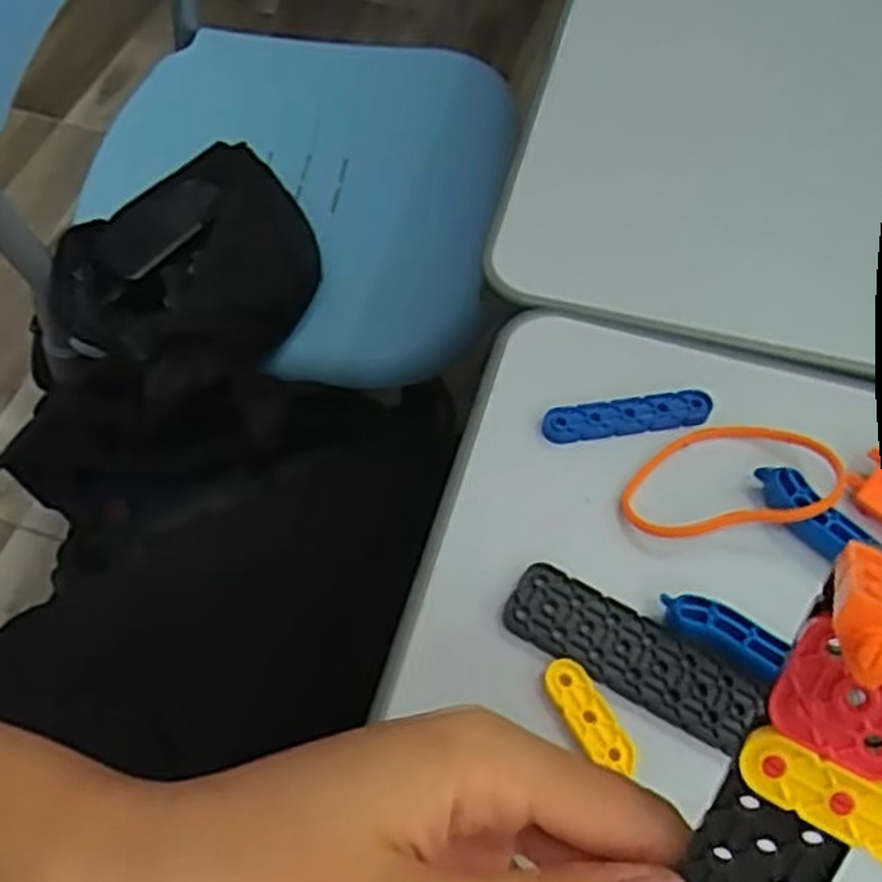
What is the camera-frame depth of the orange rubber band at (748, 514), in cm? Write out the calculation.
Edges: (618, 499), (846, 468)
Real size across the line of sight ≈ 8.0 cm
Apparent size = √((846 − 618)² + (499 − 468)²) = 230 px
Focal length ≈ 920 px
Distance from the camera = focal length × real size ÷ apparent size = 920 × 8.0 ÷ 230 = 32.0 cm
